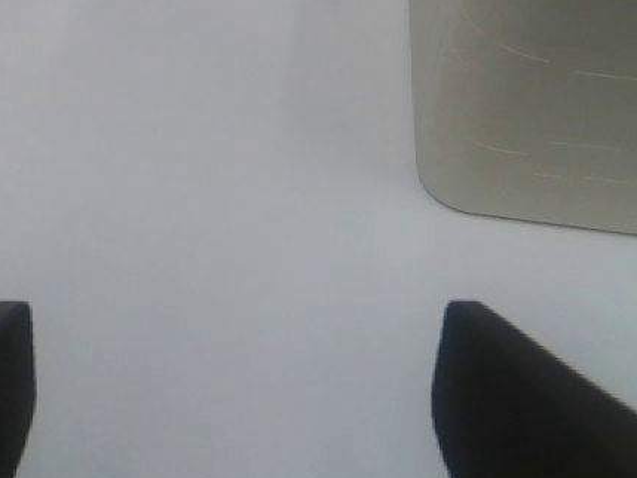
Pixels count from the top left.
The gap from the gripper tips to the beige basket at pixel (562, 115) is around 30 centimeters.
